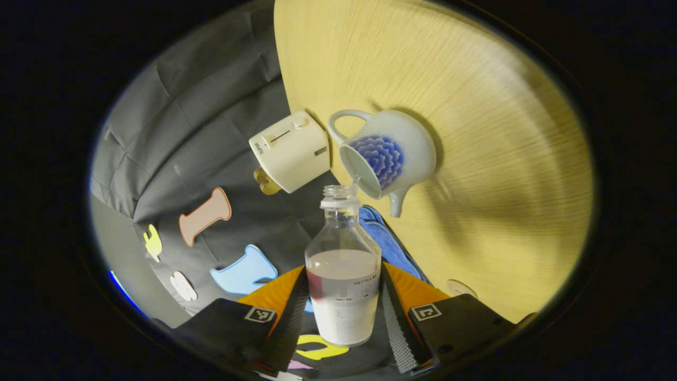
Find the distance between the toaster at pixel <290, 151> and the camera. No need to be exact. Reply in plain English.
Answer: Along the camera's viewing axis, the toaster at pixel <290, 151> is 313 mm out.
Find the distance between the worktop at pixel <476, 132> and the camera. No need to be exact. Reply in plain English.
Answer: Along the camera's viewing axis, the worktop at pixel <476, 132> is 83 mm out.
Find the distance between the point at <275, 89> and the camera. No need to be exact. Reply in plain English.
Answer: Along the camera's viewing axis, the point at <275, 89> is 473 mm out.
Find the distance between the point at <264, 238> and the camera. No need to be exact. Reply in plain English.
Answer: Along the camera's viewing axis, the point at <264, 238> is 510 mm out.
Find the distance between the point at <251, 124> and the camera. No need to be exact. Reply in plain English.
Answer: Along the camera's viewing axis, the point at <251, 124> is 545 mm out.
